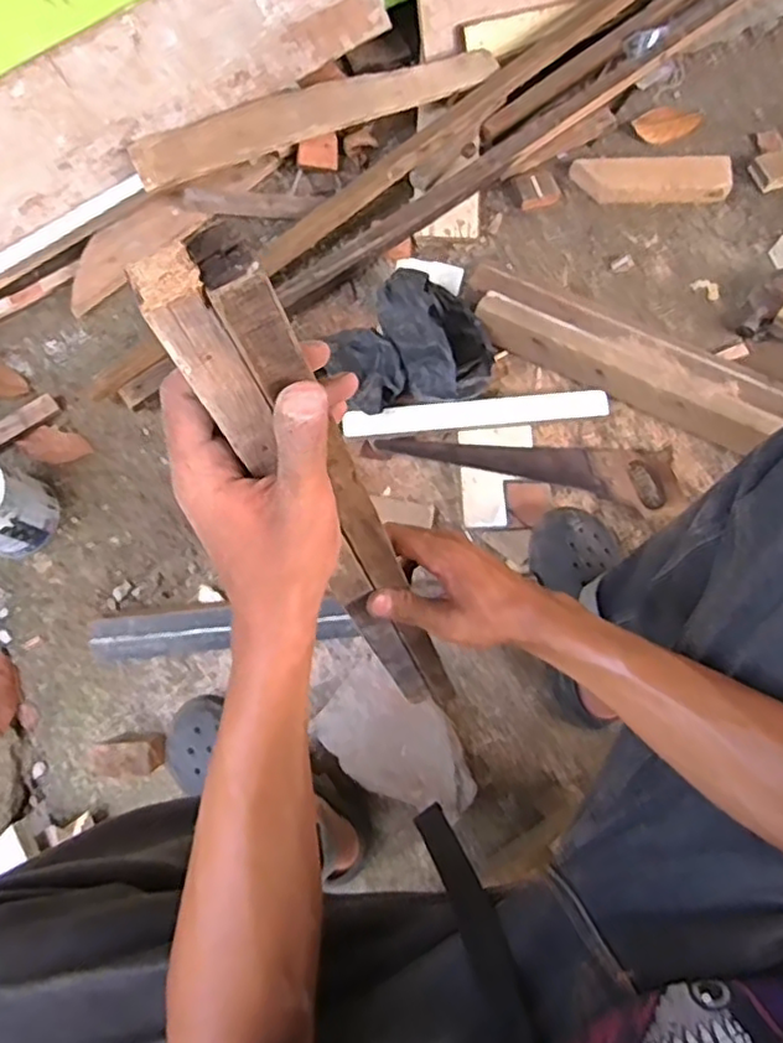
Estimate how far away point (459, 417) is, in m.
0.941
